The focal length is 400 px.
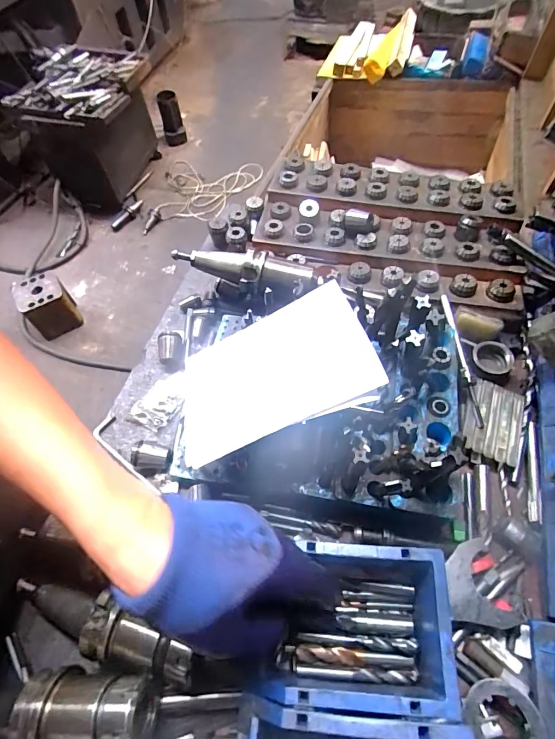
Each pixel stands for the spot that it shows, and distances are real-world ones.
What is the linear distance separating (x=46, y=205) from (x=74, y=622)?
6.814 ft

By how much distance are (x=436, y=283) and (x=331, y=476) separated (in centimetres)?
29.2

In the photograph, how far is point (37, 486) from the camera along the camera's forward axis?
0.24 metres

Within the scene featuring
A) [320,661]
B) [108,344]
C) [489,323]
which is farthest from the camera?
[108,344]

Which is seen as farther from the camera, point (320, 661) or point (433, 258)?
point (433, 258)

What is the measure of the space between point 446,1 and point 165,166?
140.3cm

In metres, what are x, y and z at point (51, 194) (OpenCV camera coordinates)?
(-1.068, -0.828, 1.879)

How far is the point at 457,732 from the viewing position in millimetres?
245

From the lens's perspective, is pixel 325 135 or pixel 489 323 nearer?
pixel 489 323

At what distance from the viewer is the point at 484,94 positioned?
1.15 metres

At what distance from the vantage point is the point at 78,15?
74.90 inches

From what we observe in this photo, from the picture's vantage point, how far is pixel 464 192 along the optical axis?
0.57 m

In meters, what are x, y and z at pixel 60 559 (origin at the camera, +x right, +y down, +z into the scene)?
(-0.223, 0.195, 0.409)

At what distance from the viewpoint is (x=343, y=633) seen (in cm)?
32.9

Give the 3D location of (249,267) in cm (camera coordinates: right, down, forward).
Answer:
(-3.6, -13.1, 51.2)

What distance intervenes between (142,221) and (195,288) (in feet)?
4.69

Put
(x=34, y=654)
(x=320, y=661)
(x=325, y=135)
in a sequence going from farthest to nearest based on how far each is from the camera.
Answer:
1. (x=325, y=135)
2. (x=34, y=654)
3. (x=320, y=661)

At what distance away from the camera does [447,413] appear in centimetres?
42.4

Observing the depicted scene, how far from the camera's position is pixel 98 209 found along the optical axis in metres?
1.90

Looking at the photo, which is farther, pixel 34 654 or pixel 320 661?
pixel 34 654

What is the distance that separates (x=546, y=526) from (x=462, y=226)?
389 mm

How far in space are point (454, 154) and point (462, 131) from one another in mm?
66

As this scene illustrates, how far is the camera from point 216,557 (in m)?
0.24
